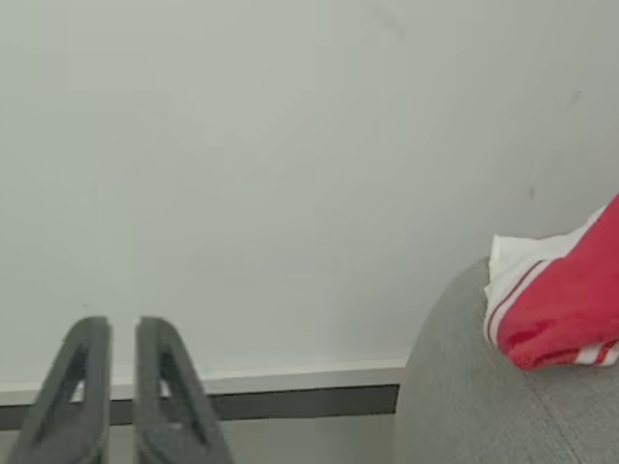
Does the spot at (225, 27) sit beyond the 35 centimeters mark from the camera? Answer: Yes
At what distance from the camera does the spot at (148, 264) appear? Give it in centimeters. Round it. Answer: Roughly 72 centimeters.
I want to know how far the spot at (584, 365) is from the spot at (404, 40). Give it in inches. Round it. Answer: Best guess: 15 inches.
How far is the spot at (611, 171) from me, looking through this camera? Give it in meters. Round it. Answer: It's about 0.72 meters away.
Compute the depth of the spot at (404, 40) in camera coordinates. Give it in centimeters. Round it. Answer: Around 65 centimeters.
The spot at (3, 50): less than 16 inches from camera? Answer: No
